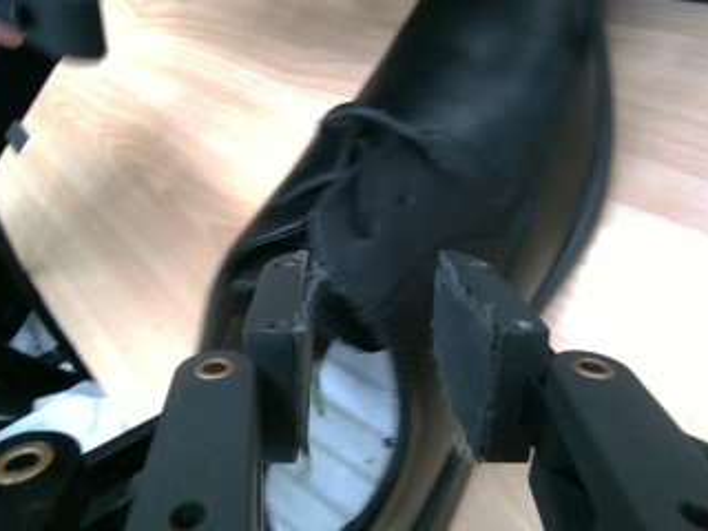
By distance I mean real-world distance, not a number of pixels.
Q: What's the distance between the spot at pixel (392, 321) and the spot at pixel (576, 375)?
A: 4.3 centimetres
Q: Is the spot at pixel (392, 321) less than 6 centimetres out from the lens? True or false?
A: False
Q: Which is nearer to us in this shot, the spot at pixel (558, 25) or the spot at pixel (200, 38)?
A: The spot at pixel (558, 25)
Q: how far away is the spot at pixel (558, 25) from the spot at pixel (653, 355)
A: 12.3 centimetres
